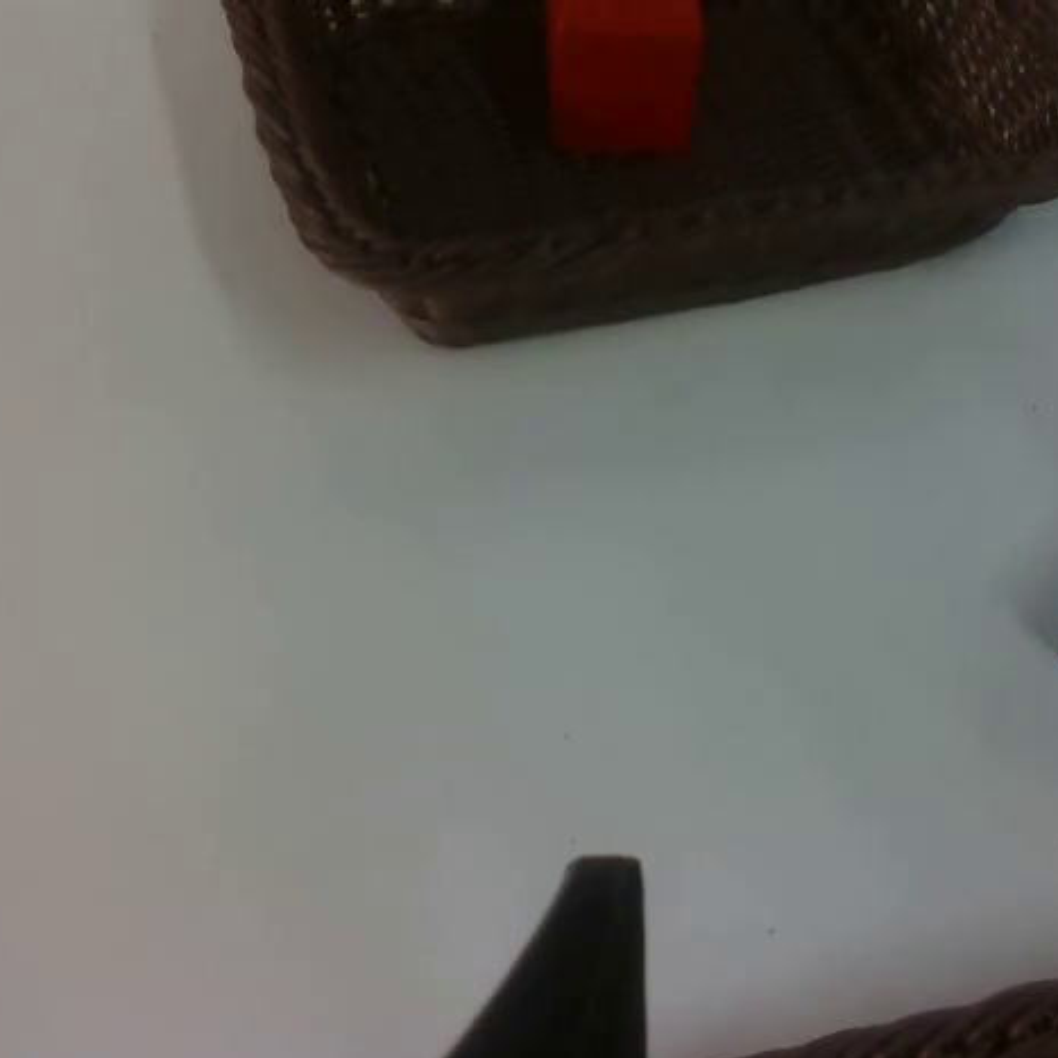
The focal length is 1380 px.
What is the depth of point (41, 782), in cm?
38.9
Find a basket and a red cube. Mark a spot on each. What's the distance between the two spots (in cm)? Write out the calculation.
Basket: at (873, 134), depth ≈ 54.2 cm
Red cube: at (621, 55), depth ≈ 47.0 cm
Difference across the image ≈ 9.5 cm
Depth difference = 54.2 − 47.0 = 7.2 cm
Distance = √(difference across the image² + depth difference²) = √(9.5² + 7.2²) = 11.9 cm
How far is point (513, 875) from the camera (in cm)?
39.4
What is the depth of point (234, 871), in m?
0.38
